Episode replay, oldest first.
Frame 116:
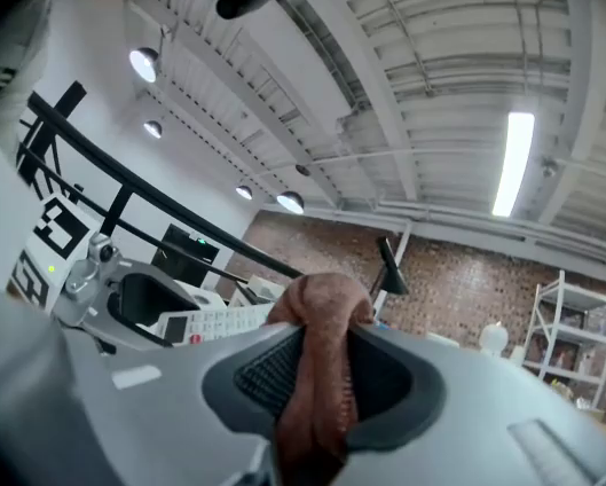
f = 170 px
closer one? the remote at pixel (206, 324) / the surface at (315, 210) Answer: The remote at pixel (206, 324)
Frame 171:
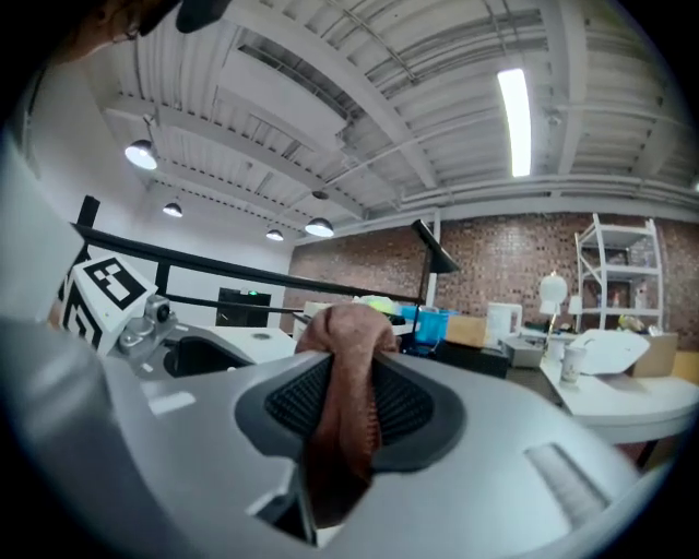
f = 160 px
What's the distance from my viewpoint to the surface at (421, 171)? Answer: 2.02 metres
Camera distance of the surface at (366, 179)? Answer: 2.57 metres
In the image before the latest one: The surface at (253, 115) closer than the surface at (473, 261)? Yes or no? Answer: No
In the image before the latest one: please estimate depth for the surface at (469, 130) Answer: 1.11 metres
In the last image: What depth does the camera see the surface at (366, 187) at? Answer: 3.02 metres
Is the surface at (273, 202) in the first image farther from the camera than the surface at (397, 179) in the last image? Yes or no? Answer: Yes
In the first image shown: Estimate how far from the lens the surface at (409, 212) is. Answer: 2.40 metres
